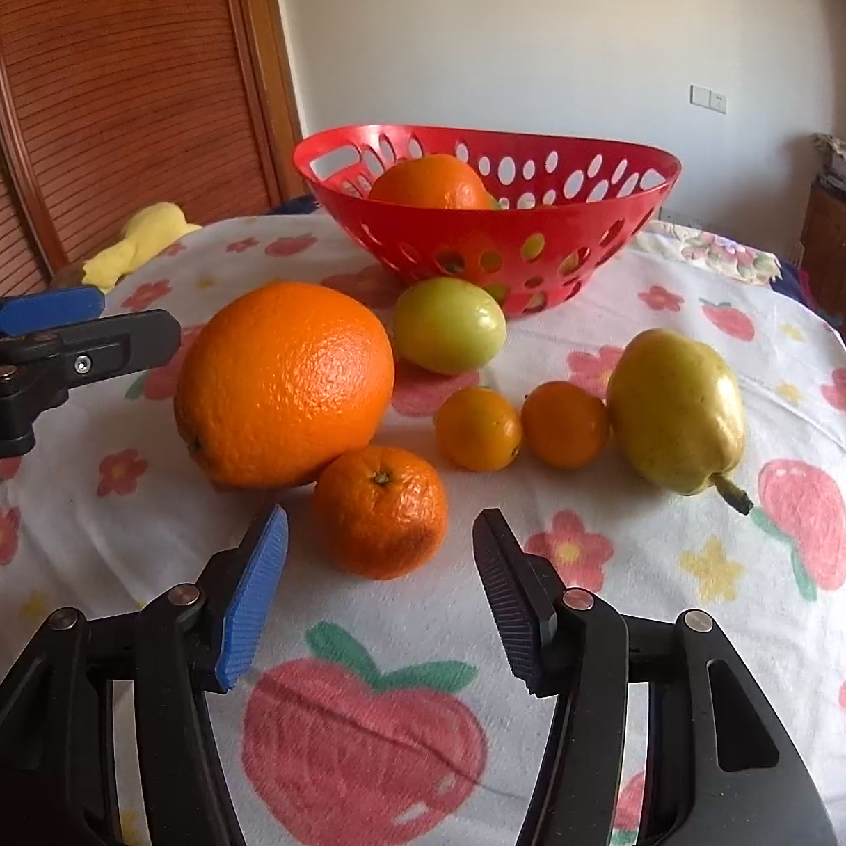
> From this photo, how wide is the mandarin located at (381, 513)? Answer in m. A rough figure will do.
Looks like 0.04 m.
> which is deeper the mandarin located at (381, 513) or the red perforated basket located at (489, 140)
The more distant is the red perforated basket.
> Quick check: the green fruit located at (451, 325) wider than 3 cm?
Yes
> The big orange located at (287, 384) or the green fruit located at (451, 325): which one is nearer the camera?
Pretty sure it's the big orange.
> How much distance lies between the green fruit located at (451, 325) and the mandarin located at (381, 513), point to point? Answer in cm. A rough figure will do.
I get 10 cm.
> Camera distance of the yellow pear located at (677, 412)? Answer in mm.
Looks like 127 mm.
